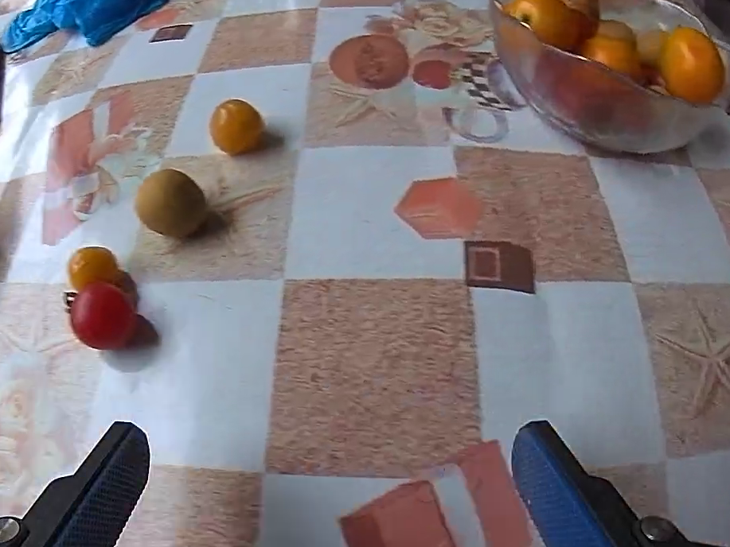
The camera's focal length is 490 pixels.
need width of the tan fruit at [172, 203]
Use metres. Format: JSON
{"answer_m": 0.025}
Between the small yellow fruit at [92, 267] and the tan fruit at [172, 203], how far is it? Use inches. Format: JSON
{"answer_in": 1.5}
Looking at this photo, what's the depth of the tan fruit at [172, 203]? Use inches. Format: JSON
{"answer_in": 6.6}
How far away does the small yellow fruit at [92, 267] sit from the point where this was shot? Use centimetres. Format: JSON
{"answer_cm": 15.9}
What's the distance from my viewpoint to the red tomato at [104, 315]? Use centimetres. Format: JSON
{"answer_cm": 14.8}
